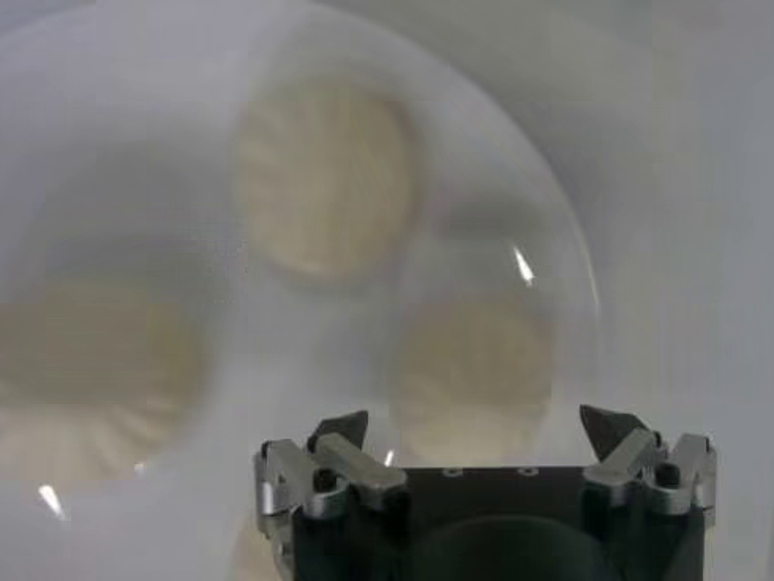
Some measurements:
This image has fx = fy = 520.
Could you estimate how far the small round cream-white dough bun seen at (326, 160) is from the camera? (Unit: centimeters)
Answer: About 23.4 cm
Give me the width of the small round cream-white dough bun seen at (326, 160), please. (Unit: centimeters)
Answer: About 7.9 cm
